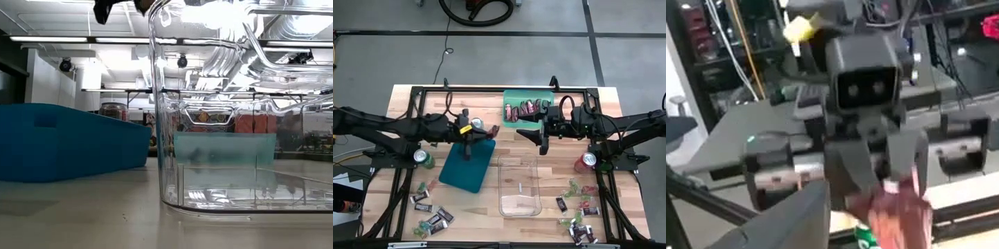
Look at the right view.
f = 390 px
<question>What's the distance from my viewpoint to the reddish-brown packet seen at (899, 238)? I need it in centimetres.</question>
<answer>About 19.6 centimetres from the camera.</answer>
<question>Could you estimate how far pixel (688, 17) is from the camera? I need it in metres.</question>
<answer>Somewhere near 3.778 metres.</answer>
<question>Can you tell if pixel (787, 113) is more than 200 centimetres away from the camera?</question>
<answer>no</answer>
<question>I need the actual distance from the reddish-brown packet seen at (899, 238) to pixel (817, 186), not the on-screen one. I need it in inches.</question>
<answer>Around 4.4 inches.</answer>
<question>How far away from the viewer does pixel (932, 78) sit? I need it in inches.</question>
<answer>Around 44.8 inches.</answer>
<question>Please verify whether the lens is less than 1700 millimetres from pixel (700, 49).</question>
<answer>no</answer>
